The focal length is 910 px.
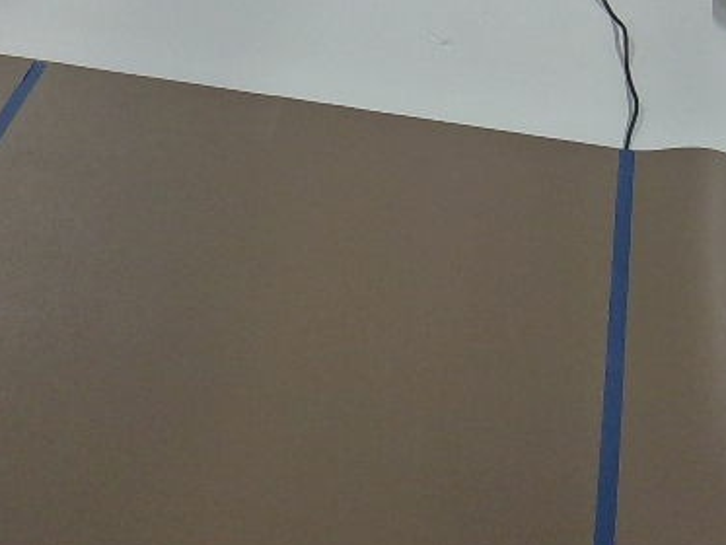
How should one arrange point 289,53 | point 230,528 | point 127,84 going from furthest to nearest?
point 289,53 → point 127,84 → point 230,528

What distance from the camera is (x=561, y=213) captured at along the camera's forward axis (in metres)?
0.542

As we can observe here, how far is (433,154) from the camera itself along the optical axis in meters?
0.571

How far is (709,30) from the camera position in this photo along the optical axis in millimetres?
788

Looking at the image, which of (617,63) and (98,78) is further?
(617,63)

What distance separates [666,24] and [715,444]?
47.5 centimetres

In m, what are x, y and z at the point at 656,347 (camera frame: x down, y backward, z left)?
(0.042, -0.487, -0.162)

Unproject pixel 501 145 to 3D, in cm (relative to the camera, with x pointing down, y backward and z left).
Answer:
(-8.2, -57.5, -8.9)

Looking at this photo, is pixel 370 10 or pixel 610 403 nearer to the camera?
pixel 610 403

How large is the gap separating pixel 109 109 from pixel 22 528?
0.892ft

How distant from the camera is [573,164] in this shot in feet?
1.849

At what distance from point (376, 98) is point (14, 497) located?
1.387ft

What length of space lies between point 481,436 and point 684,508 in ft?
0.347

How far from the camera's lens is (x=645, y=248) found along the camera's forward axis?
525mm

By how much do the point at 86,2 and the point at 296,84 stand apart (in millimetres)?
215

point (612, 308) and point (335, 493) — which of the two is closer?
point (335, 493)

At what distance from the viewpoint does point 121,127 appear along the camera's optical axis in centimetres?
59.3

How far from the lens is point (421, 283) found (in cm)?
51.8

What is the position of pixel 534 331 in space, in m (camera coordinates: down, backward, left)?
(0.033, -0.496, -0.095)

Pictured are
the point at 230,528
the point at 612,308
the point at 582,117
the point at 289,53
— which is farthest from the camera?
the point at 289,53

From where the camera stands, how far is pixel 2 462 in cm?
46.7

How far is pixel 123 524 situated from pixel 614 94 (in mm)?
515

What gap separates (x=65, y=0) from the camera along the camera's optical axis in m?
0.823
